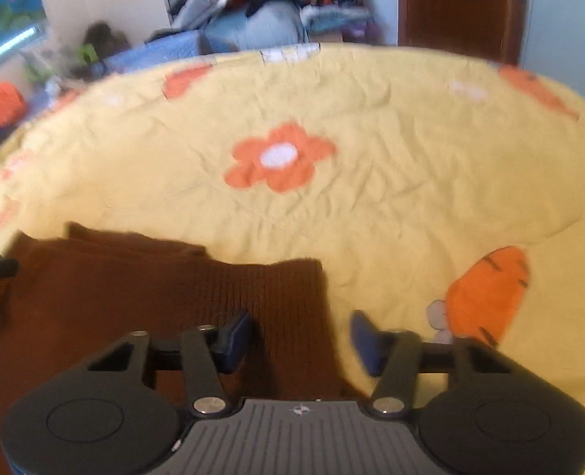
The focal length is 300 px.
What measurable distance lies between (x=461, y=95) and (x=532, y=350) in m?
0.31

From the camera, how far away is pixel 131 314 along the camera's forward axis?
5.99 inches

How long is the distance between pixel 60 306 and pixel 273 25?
176.8 cm

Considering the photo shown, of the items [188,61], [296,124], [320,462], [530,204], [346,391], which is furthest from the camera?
[188,61]

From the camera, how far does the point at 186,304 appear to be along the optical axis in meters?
0.15

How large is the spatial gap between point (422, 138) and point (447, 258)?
5.33 inches

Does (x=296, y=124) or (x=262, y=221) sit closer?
(x=262, y=221)

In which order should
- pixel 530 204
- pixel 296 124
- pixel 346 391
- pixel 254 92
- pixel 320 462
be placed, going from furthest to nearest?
1. pixel 254 92
2. pixel 296 124
3. pixel 530 204
4. pixel 346 391
5. pixel 320 462

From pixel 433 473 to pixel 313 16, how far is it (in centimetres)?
194.2

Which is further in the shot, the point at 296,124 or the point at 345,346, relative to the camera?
the point at 296,124

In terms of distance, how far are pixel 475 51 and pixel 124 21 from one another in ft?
9.62

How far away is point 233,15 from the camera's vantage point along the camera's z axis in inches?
55.45

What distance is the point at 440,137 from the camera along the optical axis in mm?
252

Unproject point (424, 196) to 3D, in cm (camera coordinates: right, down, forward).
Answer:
(9.7, -3.1, 20.8)

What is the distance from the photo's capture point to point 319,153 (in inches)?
10.09

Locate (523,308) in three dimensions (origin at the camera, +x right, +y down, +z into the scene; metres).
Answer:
(0.140, 0.042, 0.140)

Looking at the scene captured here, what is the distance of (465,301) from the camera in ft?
0.50

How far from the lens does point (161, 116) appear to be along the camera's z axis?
0.37 m

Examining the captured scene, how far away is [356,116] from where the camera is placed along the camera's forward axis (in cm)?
29.0

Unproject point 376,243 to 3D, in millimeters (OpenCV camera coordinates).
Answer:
(53, 4, 189)

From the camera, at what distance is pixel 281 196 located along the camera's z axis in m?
0.23

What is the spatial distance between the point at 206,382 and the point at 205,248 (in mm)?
146

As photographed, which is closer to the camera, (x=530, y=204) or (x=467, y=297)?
(x=467, y=297)
